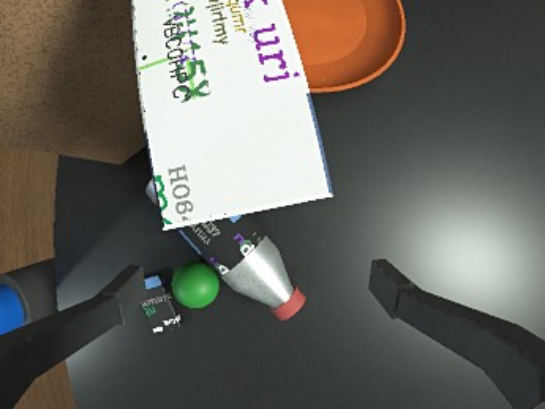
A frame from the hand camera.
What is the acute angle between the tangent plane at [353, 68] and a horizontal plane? About 23°.
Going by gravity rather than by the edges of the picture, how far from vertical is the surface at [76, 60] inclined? About 0°.
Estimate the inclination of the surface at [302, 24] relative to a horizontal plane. About 0°.
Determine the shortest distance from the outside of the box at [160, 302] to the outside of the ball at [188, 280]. About 0.02 m.
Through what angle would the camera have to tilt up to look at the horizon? About 88°.
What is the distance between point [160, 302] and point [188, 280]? About 0.06 m.
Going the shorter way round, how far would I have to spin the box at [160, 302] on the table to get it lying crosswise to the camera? About 71°.
